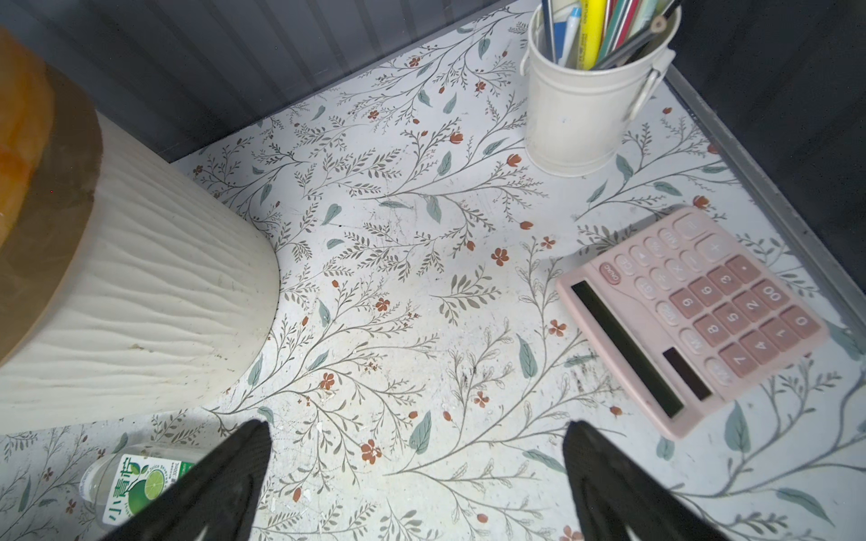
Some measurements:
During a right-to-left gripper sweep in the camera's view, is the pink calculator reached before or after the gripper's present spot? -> Before
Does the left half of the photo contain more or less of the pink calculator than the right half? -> Less
